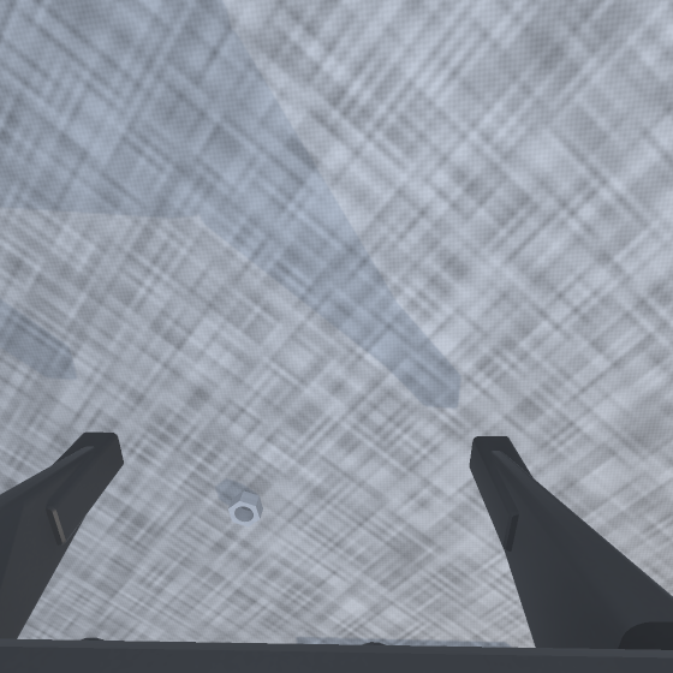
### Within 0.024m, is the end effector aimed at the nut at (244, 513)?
No.

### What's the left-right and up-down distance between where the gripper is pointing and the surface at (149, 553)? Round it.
Left: 0.06m, down: 0.06m.

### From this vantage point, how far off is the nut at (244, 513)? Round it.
0.14m.

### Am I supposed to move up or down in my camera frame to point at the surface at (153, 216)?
Up.

